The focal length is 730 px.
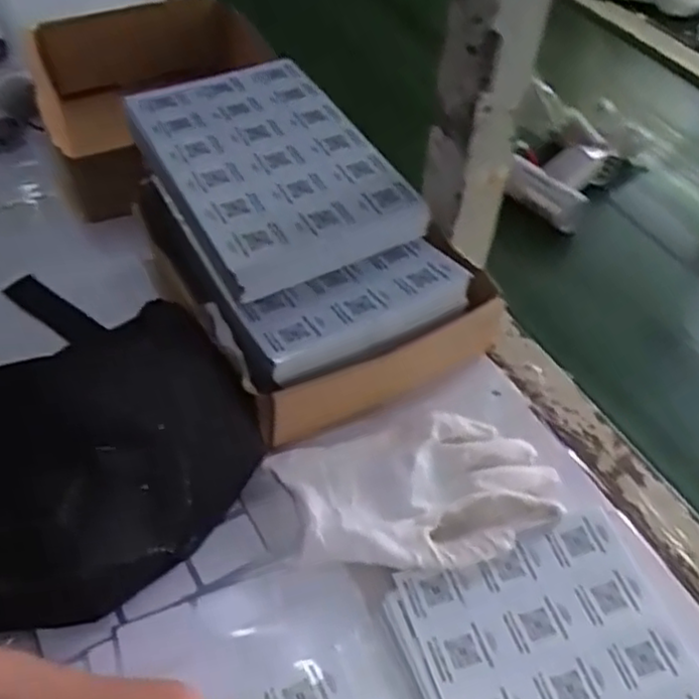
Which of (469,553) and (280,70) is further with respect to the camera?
(280,70)

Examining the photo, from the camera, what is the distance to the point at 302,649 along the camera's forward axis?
385mm

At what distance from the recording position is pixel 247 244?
43.1 centimetres

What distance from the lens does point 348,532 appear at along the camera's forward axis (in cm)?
41.6

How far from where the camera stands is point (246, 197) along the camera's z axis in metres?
0.463

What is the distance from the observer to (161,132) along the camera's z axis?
51.2 cm

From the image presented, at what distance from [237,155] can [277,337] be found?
14.2 cm

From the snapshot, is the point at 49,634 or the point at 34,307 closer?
the point at 49,634

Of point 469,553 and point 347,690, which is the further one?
point 469,553

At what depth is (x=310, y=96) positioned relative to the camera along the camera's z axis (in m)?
0.547

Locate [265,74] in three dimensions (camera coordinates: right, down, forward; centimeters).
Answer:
(-6.4, -20.9, 55.6)

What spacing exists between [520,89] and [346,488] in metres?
0.261

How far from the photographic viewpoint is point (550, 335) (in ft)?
3.032

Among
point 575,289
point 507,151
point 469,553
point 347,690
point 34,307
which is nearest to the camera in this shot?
point 347,690

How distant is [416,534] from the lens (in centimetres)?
41.8

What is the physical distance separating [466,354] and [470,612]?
0.588ft

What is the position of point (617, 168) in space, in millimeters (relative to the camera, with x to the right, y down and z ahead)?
(247, -166, 674)

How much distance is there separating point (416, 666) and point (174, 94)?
41.7 cm

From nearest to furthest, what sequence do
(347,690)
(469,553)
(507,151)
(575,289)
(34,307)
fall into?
(347,690) < (469,553) < (507,151) < (34,307) < (575,289)

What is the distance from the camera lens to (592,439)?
1.598 ft

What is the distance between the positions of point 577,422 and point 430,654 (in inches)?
7.61

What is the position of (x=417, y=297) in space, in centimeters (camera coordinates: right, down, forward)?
(4.1, -3.1, 43.7)

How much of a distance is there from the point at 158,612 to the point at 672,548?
301mm
